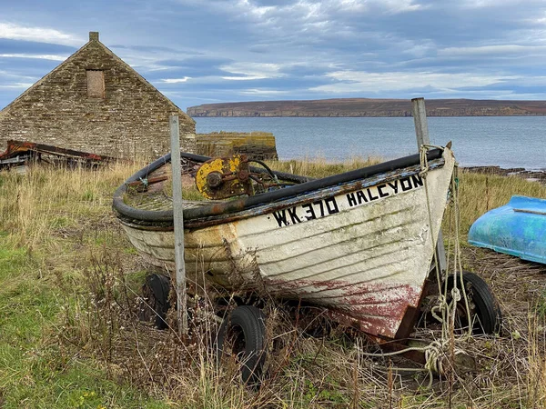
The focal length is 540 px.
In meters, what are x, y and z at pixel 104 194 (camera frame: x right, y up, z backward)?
(-3.65, 0.23, -11.62)

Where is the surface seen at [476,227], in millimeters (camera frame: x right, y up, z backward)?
(2851, -325, -7527)

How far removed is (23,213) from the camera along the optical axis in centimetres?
841

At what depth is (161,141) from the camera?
22.1 metres

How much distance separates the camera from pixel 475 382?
12.7 ft

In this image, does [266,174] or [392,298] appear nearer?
[392,298]

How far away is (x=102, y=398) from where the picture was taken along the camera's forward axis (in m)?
3.49

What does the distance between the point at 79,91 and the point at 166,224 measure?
1854cm

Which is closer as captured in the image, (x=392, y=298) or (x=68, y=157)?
(x=392, y=298)

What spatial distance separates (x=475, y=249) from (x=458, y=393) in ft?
13.3

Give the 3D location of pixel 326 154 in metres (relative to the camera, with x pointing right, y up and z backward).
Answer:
(4.61, 4.37, -46.50)

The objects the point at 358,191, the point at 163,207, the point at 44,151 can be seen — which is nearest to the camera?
the point at 358,191

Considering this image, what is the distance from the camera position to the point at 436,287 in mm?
4879

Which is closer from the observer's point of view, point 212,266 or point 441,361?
point 441,361

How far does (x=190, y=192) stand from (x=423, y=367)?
4.30 m

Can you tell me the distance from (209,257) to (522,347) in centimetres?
270

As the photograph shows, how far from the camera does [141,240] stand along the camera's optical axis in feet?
17.6

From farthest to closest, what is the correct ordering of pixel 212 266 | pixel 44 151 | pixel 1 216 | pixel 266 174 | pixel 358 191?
1. pixel 44 151
2. pixel 1 216
3. pixel 266 174
4. pixel 212 266
5. pixel 358 191

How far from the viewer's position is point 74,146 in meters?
21.5

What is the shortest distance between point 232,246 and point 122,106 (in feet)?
61.3

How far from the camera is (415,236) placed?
13.1ft

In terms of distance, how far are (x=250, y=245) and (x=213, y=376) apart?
1183 mm

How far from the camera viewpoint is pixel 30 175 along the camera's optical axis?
12766 mm
